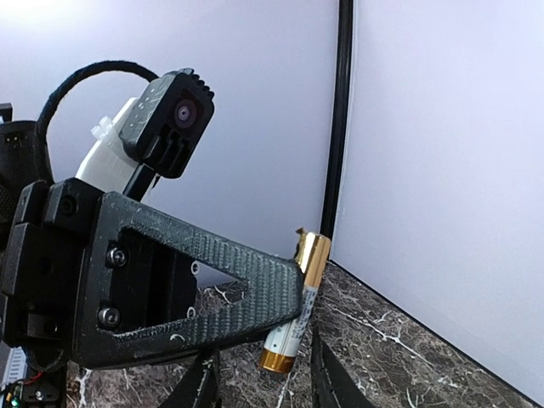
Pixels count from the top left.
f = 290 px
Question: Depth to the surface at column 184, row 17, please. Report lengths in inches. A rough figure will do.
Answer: It's roughly 20 in from the lens.

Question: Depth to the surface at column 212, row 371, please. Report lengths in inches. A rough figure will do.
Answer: It's roughly 3 in from the lens.

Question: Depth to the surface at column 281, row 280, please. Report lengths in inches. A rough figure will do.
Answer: It's roughly 3 in from the lens.

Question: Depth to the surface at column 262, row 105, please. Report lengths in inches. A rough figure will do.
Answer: It's roughly 27 in from the lens.

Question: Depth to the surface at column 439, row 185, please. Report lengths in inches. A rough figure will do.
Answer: It's roughly 21 in from the lens.

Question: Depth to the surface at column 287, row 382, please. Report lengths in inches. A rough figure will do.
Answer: It's roughly 17 in from the lens.

